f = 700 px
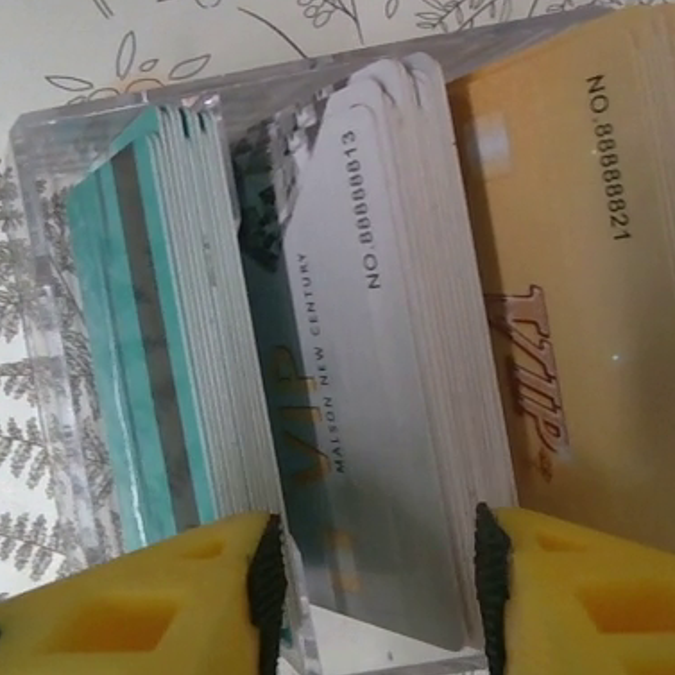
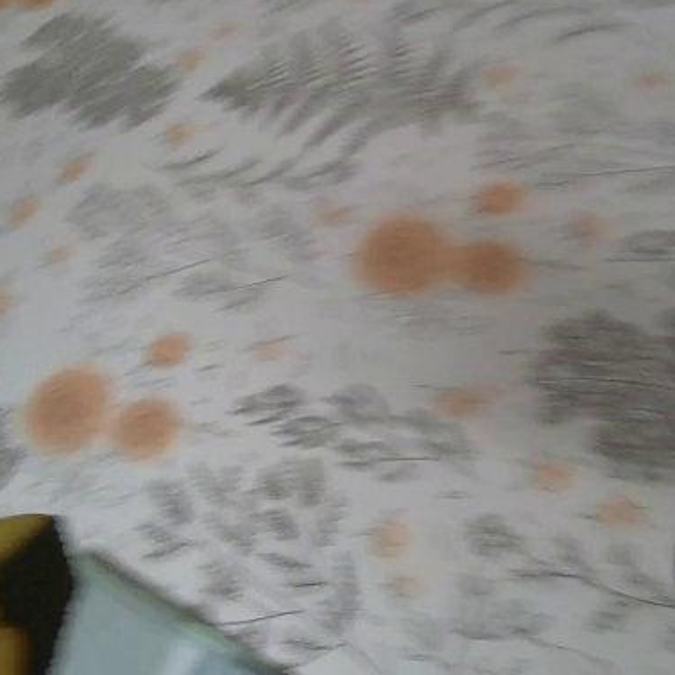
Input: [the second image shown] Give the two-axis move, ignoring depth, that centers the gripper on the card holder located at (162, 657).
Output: That's 3.2in to the left and 6.7in down.
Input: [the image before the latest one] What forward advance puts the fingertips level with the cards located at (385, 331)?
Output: I'd say 1.0in.
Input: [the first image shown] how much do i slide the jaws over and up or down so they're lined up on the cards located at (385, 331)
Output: 0.0in to the right and 0.7in up in the gripper's own frame.
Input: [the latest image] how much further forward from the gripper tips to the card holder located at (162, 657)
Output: That'd be 4.3in.
